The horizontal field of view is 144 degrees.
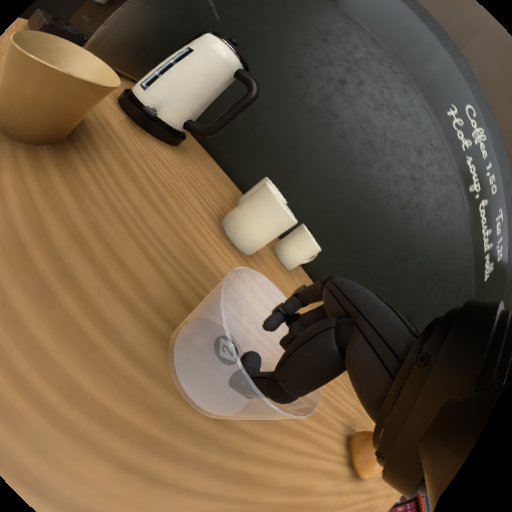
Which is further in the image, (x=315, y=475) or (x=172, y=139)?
(x=172, y=139)

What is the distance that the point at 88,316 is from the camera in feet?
0.260

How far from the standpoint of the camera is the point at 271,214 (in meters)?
0.276

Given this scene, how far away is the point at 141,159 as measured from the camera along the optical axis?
0.706ft

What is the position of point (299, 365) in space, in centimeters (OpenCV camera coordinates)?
(1.7, 4.4, 7.2)

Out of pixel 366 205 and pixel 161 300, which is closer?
pixel 161 300

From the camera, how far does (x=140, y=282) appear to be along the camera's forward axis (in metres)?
0.126

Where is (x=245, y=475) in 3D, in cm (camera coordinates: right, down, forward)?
(-0.7, 14.7, 7.8)

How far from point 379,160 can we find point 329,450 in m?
0.730

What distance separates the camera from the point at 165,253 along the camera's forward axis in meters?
0.167

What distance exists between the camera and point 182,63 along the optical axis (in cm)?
21.6

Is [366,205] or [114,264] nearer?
[114,264]

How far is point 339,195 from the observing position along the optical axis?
1.925 feet

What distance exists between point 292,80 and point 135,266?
66.5 centimetres

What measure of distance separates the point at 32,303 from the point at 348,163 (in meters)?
0.703

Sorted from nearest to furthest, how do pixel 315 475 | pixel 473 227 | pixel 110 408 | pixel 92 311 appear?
pixel 110 408
pixel 92 311
pixel 315 475
pixel 473 227

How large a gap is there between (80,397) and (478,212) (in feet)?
4.027

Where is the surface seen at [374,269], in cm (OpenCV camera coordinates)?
(44.5, 5.1, 67.3)

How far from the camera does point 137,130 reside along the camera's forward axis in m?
0.247

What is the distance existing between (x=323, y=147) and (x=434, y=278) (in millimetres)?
748

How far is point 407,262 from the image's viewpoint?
25.54 inches

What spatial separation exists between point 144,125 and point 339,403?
0.581 metres

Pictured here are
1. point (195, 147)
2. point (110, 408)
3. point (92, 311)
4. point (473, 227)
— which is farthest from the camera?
point (473, 227)
